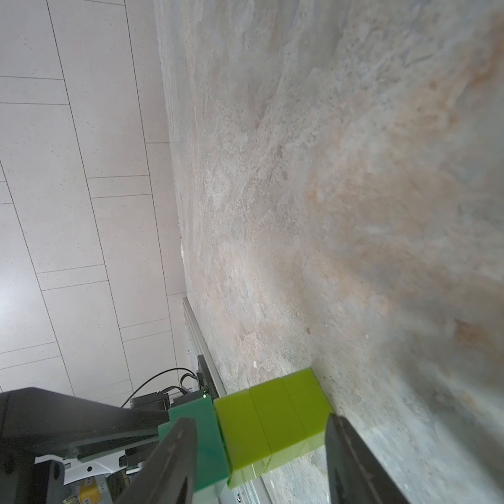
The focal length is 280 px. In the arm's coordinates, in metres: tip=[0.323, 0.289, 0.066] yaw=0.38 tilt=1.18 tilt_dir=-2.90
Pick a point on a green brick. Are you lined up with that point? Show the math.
Green brick: at (239, 422)
Spot straight below the gripper: (378, 385)
Offset right in the image ≈ -0.035 m
Offset up in the image ≈ -0.034 m
Image right, in the arm's axes = (cos(yaw), sin(yaw)) = (cos(0.38), sin(0.38)) = (0.929, 0.371)
Image up, in the arm's axes = (-sin(yaw), cos(yaw)) = (-0.371, 0.929)
Move = offset right · image right + offset up · image up = -0.035 · (0.929, 0.371) + (-0.034) · (-0.371, 0.929) = (-0.020, -0.045) m
New position = tip + move = (0.323, 0.289) + (-0.020, -0.045) = (0.303, 0.244) m
Distance to move = √((-0.020)² + (-0.045)²) = 0.049 m
Lined up (within 0.02 m)? 0.049 ≥ 0.02, so no
